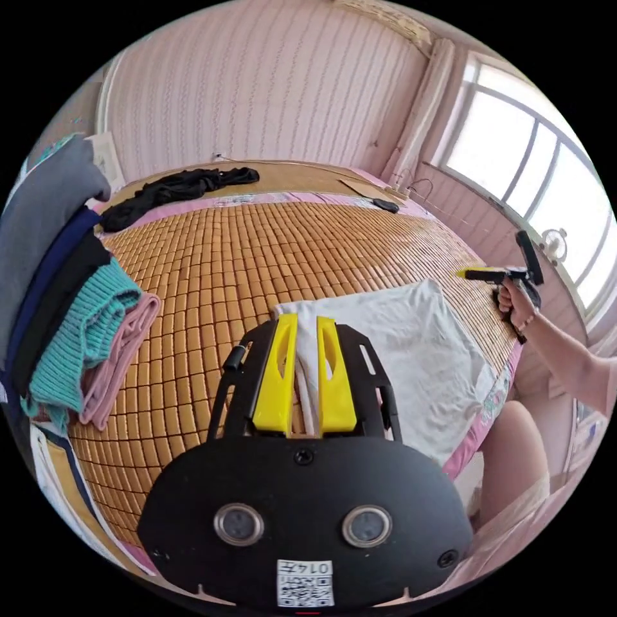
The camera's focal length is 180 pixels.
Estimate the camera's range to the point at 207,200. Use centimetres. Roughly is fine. approx. 60 cm
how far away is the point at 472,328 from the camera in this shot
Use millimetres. approx. 435 mm
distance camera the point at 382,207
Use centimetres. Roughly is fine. approx. 86 cm
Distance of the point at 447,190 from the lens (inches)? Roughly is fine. approx. 51 in
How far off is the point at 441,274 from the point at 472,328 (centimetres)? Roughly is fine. approx. 24 cm
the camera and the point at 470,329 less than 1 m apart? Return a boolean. true
